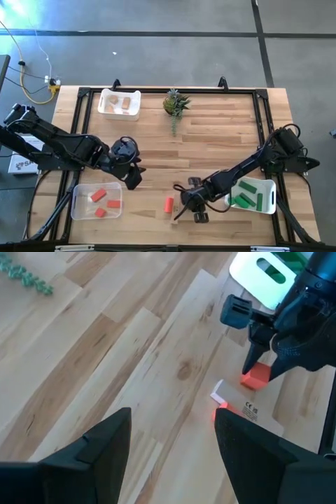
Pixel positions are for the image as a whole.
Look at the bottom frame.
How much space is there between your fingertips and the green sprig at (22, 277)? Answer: About 32.9 cm from the green sprig at (22, 277).
